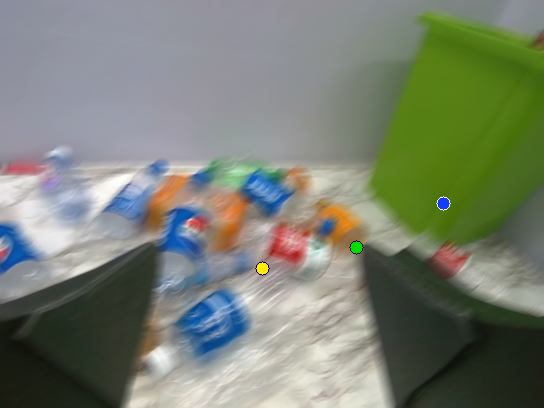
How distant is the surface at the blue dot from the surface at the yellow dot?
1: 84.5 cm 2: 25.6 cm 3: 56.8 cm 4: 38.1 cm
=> 4
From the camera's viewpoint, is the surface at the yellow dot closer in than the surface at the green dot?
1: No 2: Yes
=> 2
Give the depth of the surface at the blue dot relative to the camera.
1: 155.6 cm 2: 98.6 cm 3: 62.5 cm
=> 3
